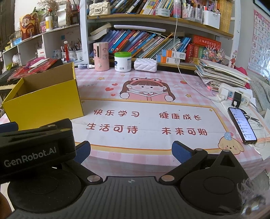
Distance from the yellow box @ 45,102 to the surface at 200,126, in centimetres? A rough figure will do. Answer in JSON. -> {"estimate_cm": 44}
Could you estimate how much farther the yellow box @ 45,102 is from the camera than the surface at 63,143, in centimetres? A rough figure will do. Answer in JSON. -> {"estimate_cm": 21}
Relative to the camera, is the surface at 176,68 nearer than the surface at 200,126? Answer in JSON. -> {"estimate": false}
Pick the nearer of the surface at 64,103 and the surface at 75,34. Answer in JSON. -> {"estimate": "surface at 64,103"}
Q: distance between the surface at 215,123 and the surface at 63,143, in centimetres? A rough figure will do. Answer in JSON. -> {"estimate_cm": 41}
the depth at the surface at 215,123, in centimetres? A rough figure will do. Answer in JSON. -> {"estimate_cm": 34}
